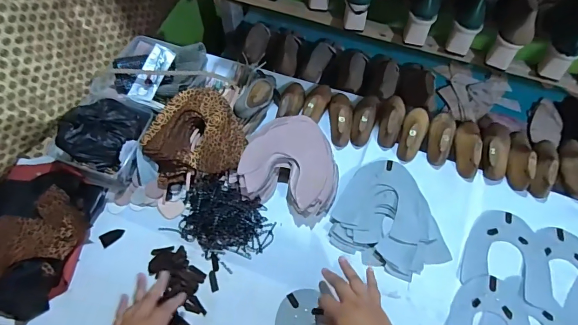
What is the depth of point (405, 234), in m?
0.682
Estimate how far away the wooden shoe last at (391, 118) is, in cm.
80.7
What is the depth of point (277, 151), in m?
0.702
